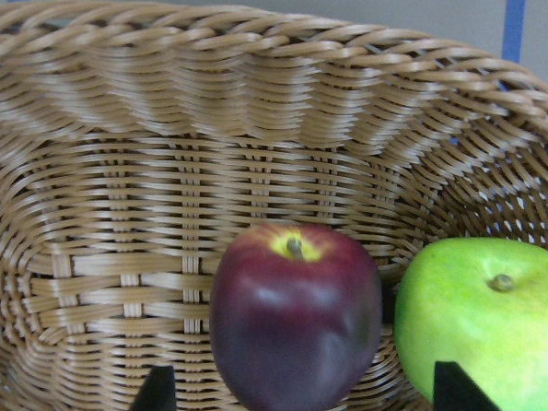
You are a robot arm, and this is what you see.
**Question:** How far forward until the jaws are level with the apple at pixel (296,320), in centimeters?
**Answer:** 0.6 centimeters

